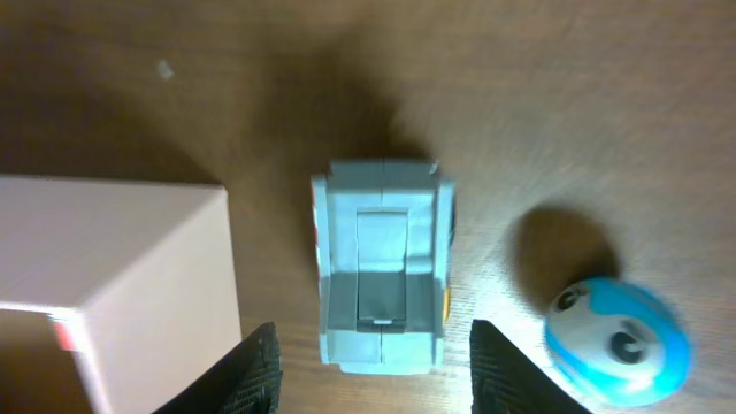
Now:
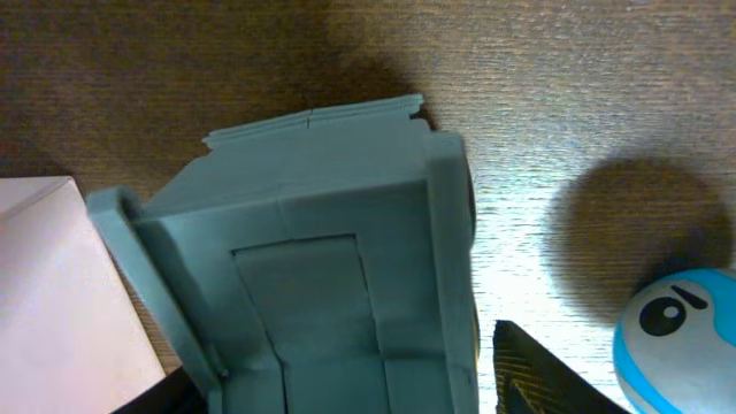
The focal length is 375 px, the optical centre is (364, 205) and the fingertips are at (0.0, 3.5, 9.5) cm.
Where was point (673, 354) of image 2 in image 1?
[567, 321]
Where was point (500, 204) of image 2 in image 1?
[475, 229]
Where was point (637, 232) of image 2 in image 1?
[558, 255]
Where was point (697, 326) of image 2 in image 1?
[579, 304]
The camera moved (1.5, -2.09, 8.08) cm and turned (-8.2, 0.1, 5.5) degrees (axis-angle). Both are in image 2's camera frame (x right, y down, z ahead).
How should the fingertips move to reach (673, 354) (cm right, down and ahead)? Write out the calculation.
Match in image 1: (567, 321)
Lens distortion: small
Corrected for the turn = (567, 321) rotated by (8.2, -0.1, -5.5) degrees = (568, 245)
Parallax in y = 245 - 354 = -109 px
Pixels from centre = 245 - 205 = 40 px
Depth = (focal length * move down - pixels from centre * move ahead) / parallax = (375 * (-2.09) - 40 * 8.08) / (-109) = (-783.75 - 323.2) / (-109) = -1106.95 / (-109) = 10.2 cm
Right of the camera = (x - centre x) * depth / focal length = (673 - 364) * 10.2 / 375 = 8.4 cm
Down from the camera = (y - centre y) * depth / focal length = (354 - 205) * 10.2 / 375 = 4.1 cm
Offset = (right, down, depth) - fingertips = (8.4, 4.1, 10.2) - (0.0, 3.5, 9.5) = (8.4, 0.6, 0.7) cm
Would the fingertips close on that exact spot? no
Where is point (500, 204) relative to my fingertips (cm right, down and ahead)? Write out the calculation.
Match in image 1: (475, 229)
Lens distortion: small
Corrected for the turn = (475, 229) rotated by (8.2, -0.1, -5.5) degrees = (474, 165)
Parallax in y = 165 - 204 = -39 px
Pixels from centre = 165 - 205 = -40 px
Depth = (focal length * move down - pixels from centre * move ahead) / parallax = (375 * (-2.09) - (-40) * 8.08) / (-39) = (-783.75 - (-323.2)) / (-39) = -460.55 / (-39) = 11.8 cm
Right of the camera = (x - centre x) * depth / focal length = (500 - 364) * 11.8 / 375 = 4.3 cm
Down from the camera = (y - centre y) * depth / focal length = (204 - 205) * 11.8 / 375 = 0.0 cm
Offset = (right, down, depth) - fingertips = (4.3, 0.0, 11.8) - (0.0, 3.5, 9.5) = (4.3, -3.5, 2.3) cm
Would the fingertips close on that exact spot? no
